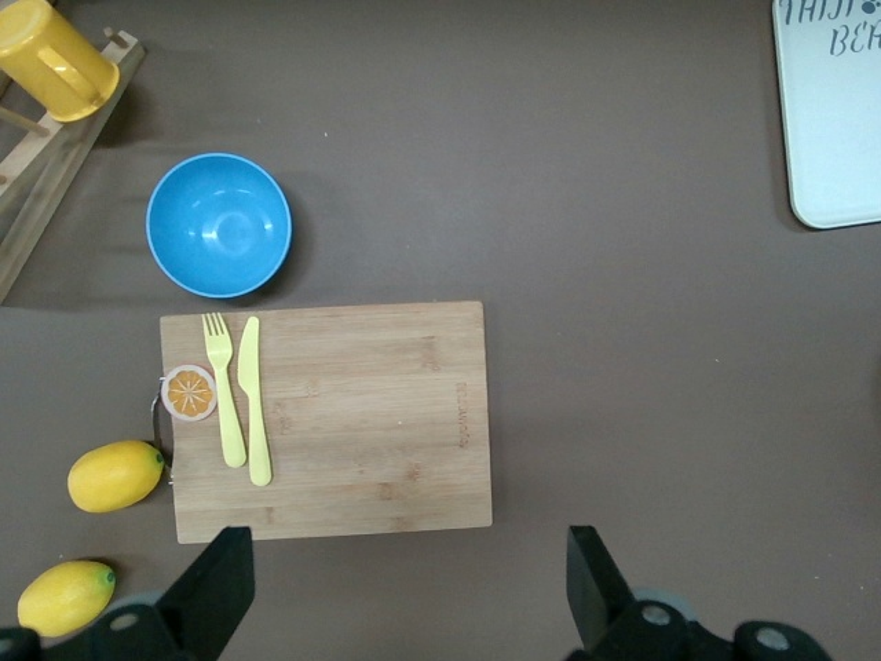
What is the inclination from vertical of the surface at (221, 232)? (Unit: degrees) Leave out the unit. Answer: 81
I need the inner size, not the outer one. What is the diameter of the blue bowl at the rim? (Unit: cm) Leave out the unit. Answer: 12.3
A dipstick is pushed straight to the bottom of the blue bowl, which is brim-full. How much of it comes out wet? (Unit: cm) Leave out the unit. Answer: 4.0
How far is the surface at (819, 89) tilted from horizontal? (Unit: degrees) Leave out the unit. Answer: 1
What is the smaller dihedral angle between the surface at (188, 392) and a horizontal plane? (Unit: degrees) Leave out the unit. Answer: 1
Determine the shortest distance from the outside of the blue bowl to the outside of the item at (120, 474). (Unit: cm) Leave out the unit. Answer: 15.8
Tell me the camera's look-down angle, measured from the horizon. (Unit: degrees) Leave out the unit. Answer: 88
